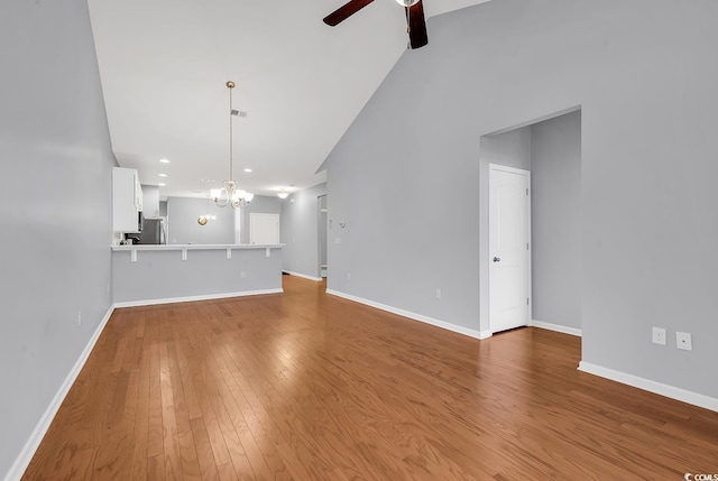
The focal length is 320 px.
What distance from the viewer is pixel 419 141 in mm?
4523

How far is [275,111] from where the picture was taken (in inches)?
218

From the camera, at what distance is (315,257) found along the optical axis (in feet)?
29.4

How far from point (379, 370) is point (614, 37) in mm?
3370

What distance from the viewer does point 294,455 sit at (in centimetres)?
170

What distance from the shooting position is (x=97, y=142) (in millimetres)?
3914

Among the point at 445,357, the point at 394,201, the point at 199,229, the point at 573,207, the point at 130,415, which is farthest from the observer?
the point at 199,229

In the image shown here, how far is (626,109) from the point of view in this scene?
2.58m

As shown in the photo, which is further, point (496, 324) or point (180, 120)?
point (180, 120)

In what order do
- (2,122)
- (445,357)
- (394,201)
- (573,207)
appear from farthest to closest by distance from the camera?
(394,201) → (573,207) → (445,357) → (2,122)

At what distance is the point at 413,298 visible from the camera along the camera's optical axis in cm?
461

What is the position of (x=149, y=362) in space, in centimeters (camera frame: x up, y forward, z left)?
(-113, 300, 193)

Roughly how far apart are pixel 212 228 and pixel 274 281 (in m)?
5.61

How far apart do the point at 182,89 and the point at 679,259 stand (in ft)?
19.4

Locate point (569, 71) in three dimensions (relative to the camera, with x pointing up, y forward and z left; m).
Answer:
(1.52, 2.91, -1.88)

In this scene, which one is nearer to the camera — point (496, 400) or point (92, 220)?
point (496, 400)

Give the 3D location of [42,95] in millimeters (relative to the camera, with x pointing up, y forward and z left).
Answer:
(863, 1938, 1891)

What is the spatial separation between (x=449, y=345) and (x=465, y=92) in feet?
9.61

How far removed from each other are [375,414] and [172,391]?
1.53 meters

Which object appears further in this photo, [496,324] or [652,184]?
[496,324]

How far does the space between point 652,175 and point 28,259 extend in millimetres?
4077

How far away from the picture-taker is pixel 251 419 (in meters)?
2.04

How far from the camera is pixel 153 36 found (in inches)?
151
